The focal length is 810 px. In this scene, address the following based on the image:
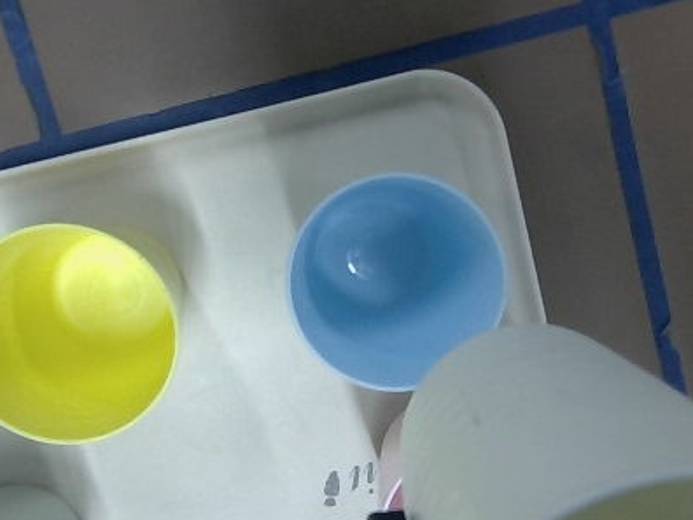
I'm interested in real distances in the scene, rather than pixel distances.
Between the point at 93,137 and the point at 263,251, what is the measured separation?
0.09 m

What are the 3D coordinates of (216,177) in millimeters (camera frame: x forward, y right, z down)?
(349, -56, -35)

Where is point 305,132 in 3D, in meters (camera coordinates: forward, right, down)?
(0.349, -0.018, -0.055)

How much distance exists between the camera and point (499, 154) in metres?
0.35

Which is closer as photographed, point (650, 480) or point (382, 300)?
point (650, 480)

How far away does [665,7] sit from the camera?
1.170 feet

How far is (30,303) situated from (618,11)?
10.93 inches

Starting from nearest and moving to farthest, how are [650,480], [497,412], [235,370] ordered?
[650,480] < [497,412] < [235,370]

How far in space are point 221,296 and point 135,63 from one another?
10.5cm

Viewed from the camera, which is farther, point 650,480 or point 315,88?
point 315,88

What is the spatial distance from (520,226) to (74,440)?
0.662 ft

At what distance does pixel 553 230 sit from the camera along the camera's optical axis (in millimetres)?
366

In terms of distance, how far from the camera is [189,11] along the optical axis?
34.3 centimetres

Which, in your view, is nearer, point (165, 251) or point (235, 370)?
point (165, 251)

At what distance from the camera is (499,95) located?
357mm

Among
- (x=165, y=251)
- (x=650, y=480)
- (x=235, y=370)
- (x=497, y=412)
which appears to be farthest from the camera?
(x=235, y=370)

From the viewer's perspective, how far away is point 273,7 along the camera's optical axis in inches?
13.58

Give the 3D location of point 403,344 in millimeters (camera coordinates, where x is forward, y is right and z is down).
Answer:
(319, 22, 33)

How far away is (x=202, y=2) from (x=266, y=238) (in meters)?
0.10

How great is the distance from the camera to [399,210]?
0.34 meters

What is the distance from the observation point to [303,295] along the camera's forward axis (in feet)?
0.97

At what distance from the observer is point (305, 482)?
1.218 feet

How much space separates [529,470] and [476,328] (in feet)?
0.54
